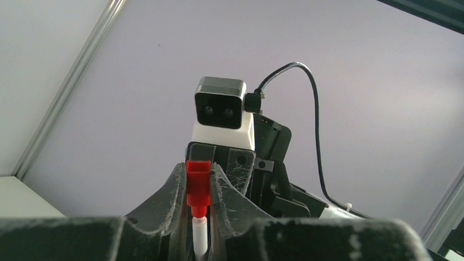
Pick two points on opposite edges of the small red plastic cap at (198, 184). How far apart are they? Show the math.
Actual size ≈ 2.9 cm
Edge pixels: (198, 161), (198, 217)
Size in the image = 217 − 161 = 56 px
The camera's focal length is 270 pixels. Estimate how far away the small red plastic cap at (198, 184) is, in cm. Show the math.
Distance = focal length × actual size / size in the image = 270 × 2.9 / 56 = 14.0 cm
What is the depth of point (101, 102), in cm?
81.1
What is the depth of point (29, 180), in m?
0.83
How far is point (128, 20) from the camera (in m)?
0.82
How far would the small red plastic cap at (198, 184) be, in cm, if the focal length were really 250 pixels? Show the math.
Distance = focal length × actual size / size in the image = 250 × 2.9 / 56 = 12.9 cm
